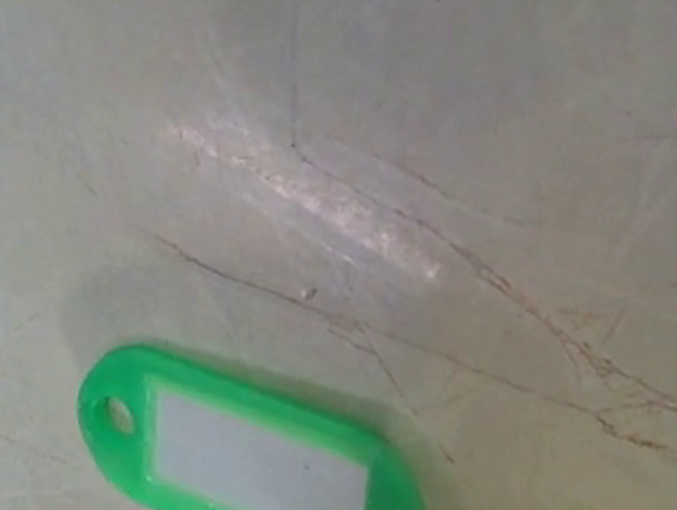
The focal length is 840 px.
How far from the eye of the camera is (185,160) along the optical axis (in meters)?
0.093

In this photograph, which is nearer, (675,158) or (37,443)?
(675,158)

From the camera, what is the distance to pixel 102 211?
0.330 ft

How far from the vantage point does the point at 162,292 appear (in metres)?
0.101

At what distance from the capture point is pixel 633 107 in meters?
0.072

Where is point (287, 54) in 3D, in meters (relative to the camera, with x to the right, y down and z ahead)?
(-0.005, -0.020, 0.084)

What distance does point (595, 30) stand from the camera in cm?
7.1

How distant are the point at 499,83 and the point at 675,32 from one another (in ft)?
0.051

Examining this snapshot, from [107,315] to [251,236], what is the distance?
0.025 m

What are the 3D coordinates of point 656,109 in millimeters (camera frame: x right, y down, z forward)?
(28, -13, 71)

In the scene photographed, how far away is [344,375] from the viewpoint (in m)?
0.094

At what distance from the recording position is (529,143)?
0.077 m

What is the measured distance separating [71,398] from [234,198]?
0.042 meters

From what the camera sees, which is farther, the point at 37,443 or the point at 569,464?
the point at 37,443

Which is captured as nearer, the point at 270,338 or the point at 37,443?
the point at 270,338

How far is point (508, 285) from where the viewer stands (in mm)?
82

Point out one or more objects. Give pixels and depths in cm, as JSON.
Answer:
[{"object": "table", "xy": [675, 88], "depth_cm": 7.0}]

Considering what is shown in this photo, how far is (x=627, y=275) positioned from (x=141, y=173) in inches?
2.13
